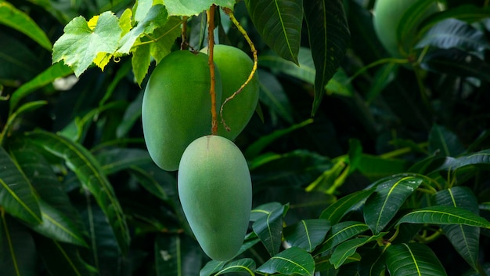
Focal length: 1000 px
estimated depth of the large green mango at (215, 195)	91.8 centimeters
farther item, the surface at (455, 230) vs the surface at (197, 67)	the surface at (455, 230)
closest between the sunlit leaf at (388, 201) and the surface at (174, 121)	the surface at (174, 121)
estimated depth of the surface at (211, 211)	92.0 centimeters
